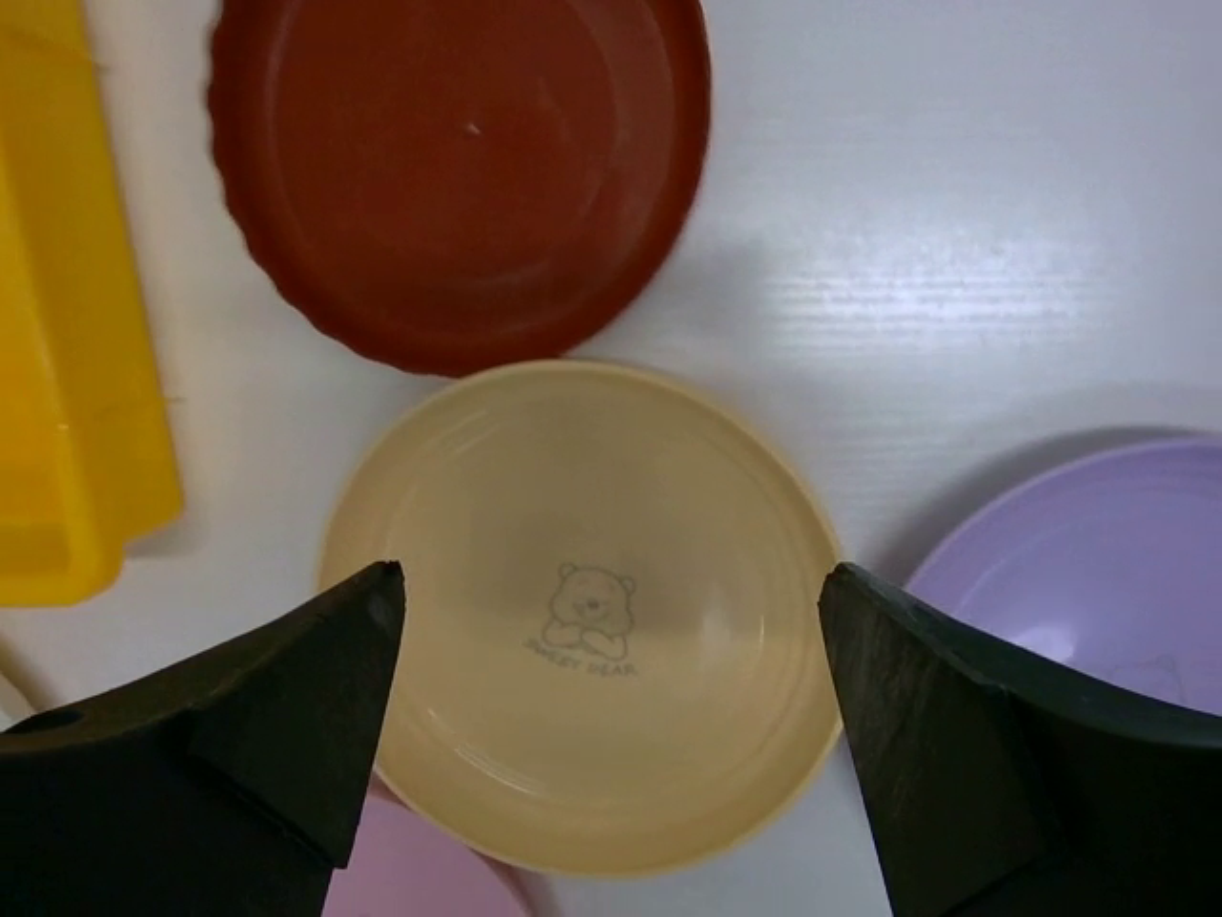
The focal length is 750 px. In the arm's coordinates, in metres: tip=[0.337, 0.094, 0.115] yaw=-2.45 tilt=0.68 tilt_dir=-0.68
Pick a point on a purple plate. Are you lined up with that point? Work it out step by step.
Purple plate: pixel (1089, 568)
Going straight down, the gripper lands at: (669, 464)
Error right in the image ≈ 0.147 m
Error up in the image ≈ -0.034 m
Image right, in the arm's axes = (cos(yaw), sin(yaw)) = (cos(-2.45), sin(-2.45)) = (-0.770, -0.638)
Image up, in the arm's axes = (-sin(yaw), cos(yaw)) = (0.638, -0.770)
Move = error right · image right + error up · image up = 0.147 · (-0.770, -0.638) + (-0.034) · (0.638, -0.770) = (-0.135, -0.068) m
Goal = tip + move = (0.337, 0.094) + (-0.135, -0.068) = (0.202, 0.026) m
Length of the move = √((-0.135)² + (-0.068)²) = 0.151 m
Lined up (within 0.02 m)? 0.151 ≥ 0.02, so no
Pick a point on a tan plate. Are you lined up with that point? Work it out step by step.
Tan plate: pixel (613, 702)
Going straight down, the gripper lands at: (669, 464)
Error right in the image ≈ -0.022 m
Error up in the image ≈ -0.096 m
Image right, in the arm's axes = (cos(yaw), sin(yaw)) = (cos(-2.45), sin(-2.45)) = (-0.770, -0.638)
Image up, in the arm's axes = (-sin(yaw), cos(yaw)) = (0.638, -0.770)
Move = error right · image right + error up · image up = -0.022 · (-0.770, -0.638) + (-0.096) · (0.638, -0.770) = (-0.044, 0.088) m
Goal = tip + move = (0.337, 0.094) + (-0.044, 0.088) = (0.293, 0.182) m
Length of the move = √((-0.044)² + 0.088²) = 0.098 m
Lined up (within 0.02 m)? 0.098 ≥ 0.02, so no
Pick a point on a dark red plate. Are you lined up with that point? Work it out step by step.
Dark red plate: pixel (461, 176)
Going straight down, the gripper lands at: (669, 464)
Error right in the image ≈ -0.075 m
Error up in the image ≈ 0.101 m
Image right, in the arm's axes = (cos(yaw), sin(yaw)) = (cos(-2.45), sin(-2.45)) = (-0.770, -0.638)
Image up, in the arm's axes = (-sin(yaw), cos(yaw)) = (0.638, -0.770)
Move = error right · image right + error up · image up = -0.075 · (-0.770, -0.638) + 0.101 · (0.638, -0.770) = (0.122, -0.030) m
Goal = tip + move = (0.337, 0.094) + (0.122, -0.030) = (0.459, 0.064) m
Length of the move = √(0.122² + (-0.030)²) = 0.126 m
Lined up (within 0.02 m)? 0.126 ≥ 0.02, so no
